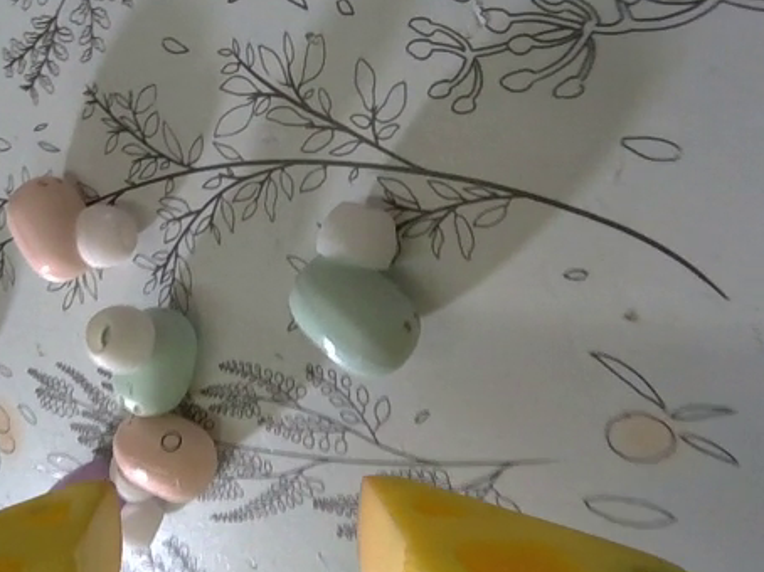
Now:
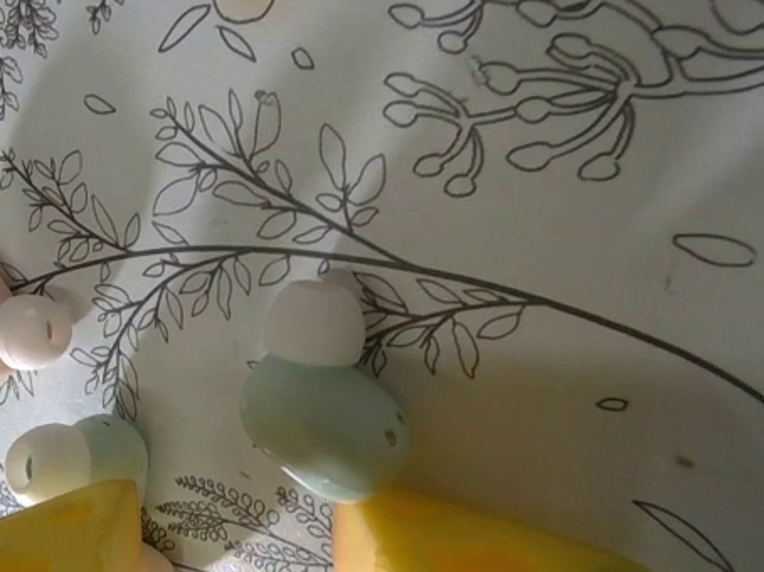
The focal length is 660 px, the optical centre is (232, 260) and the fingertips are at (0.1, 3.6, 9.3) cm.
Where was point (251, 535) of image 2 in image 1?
[281, 410]
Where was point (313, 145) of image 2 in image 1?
[350, 75]
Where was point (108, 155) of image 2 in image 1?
[179, 88]
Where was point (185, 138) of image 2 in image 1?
[246, 72]
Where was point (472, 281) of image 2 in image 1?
[470, 181]
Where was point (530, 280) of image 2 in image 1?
[515, 177]
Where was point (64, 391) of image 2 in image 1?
[125, 292]
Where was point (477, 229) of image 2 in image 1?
[475, 139]
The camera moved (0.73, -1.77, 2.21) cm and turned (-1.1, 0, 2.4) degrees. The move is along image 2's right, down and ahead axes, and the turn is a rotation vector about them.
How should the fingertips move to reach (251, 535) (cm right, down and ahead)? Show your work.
In image 1: (281, 410)
Lens distortion: small
Without the rotation = (281, 410) rotated by (1.1, 0, -2.4) degrees = (287, 395)
Shift in y = 395 - 535 = -140 px
Pixels from centre = 395 - 260 = 135 px
Depth = (focal length × move down - pixels from centre × move ahead) / shift = (660 × (-1.77) - 135 × 2.21) / (-140) = (-1168.2 - 298.35) / (-140) = -1466.55 / (-140) = 10.5 cm
Right of the camera = (x - centre x) × depth / focal length = (251 - 232) × 10.5 / 660 = 0.3 cm
Down from the camera = (y - centre y) × depth / focal length = (535 - 260) × 10.5 / 660 = 4.4 cm
From the fingertips = (right, down, depth) - fingertips = (0.3, 4.4, 10.5) - (0.1, 3.6, 9.3) = (0.2, 0.8, 1.2) cm
Would the fingertips close on that exact spot? maybe
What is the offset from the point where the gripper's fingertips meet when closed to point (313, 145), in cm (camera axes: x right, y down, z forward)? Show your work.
In image 1: (350, 75)
Lens distortion: small
Without the rotation = (350, 75) rotated by (1.1, 0, -2.4) degrees = (343, 56)
Shift in y = 56 - 145 = -89 px
Pixels from centre = 56 - 260 = -204 px
Depth = (focal length × move down - pixels from centre × move ahead) / shift = (660 × (-1.77) - (-204) × 2.21) / (-89) = (-1168.2 - (-450.84)) / (-89) = -717.36 / (-89) = 8.1 cm
Right of the camera = (x - centre x) × depth / focal length = (313 - 232) × 8.1 / 660 = 1.0 cm
Down from the camera = (y - centre y) × depth / focal length = (145 - 260) × 8.1 / 660 = -1.4 cm
From the fingertips = (right, down, depth) - fingertips = (1.0, -1.4, 8.1) - (0.1, 3.6, 9.3) = (0.9, -5.0, -1.2) cm
Would the fingertips close on that exact spot? no
